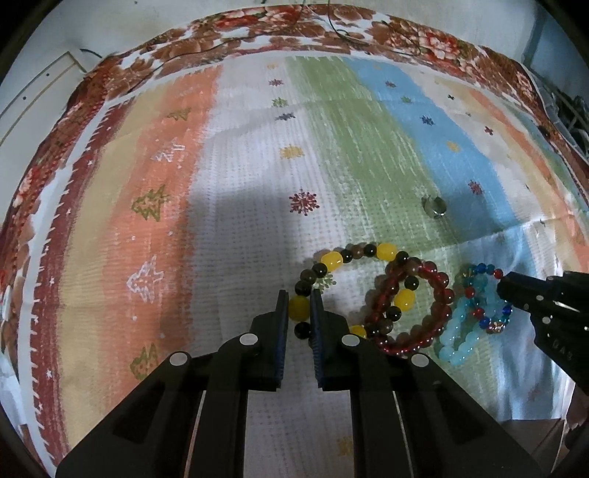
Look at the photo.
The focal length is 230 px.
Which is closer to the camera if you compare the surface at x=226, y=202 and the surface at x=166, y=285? It looks like the surface at x=166, y=285 is nearer.
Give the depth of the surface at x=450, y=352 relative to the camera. 12.2 centimetres or so.
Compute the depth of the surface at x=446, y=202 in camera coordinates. Depth: 17.8 centimetres.
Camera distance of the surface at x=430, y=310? 13.7 centimetres or so.
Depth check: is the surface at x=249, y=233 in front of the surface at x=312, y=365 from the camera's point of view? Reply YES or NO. NO
